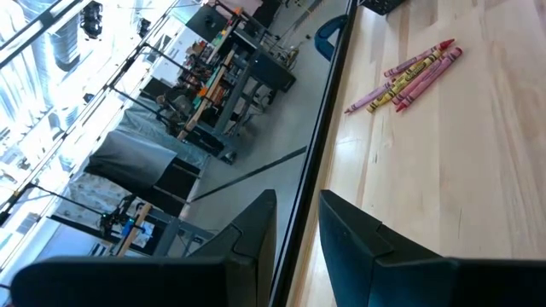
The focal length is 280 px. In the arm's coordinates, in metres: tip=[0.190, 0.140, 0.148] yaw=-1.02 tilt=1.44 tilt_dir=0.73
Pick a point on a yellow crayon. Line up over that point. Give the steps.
Yellow crayon: at (420, 66)
Going straight down, the gripper lands: below the picture
Offset right in the picture ≈ 0.089 m
Offset up in the picture ≈ 0.269 m
Picture right, in the arm's axes = (cos(yaw), sin(yaw)) = (cos(-1.02), sin(-1.02)) = (0.523, -0.852)
Picture up, in the arm's axes = (-sin(yaw), cos(yaw)) = (0.852, 0.523)
Move = offset right × picture right + offset up × picture up = 0.089 × (0.523, -0.852) + 0.269 × (0.852, 0.523) = (0.276, 0.065) m
Target = tip + move = (0.190, 0.140) + (0.276, 0.065) = (0.466, 0.205) m
Length of the move = √(0.276² + 0.065²) = 0.284 m
Lined up before the move (within 0.02 m)? 0.284 ≥ 0.02, so no
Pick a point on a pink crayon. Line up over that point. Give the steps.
Pink crayon: at (368, 98)
Going straight down, the gripper lands: below the picture
Offset right in the picture ≈ 0.017 m
Offset up in the picture ≈ 0.309 m
Picture right, in the arm's axes = (cos(yaw), sin(yaw)) = (cos(-1.02), sin(-1.02)) = (0.523, -0.852)
Picture up, in the arm's axes = (-sin(yaw), cos(yaw)) = (0.852, 0.523)
Move = offset right × picture right + offset up × picture up = 0.017 × (0.523, -0.852) + 0.309 × (0.852, 0.523) = (0.272, 0.147) m
Target = tip + move = (0.190, 0.140) + (0.272, 0.147) = (0.462, 0.287) m
Length of the move = √(0.272² + 0.147²) = 0.309 m
Lined up before the move (within 0.02 m)? 0.309 ≥ 0.02, so no
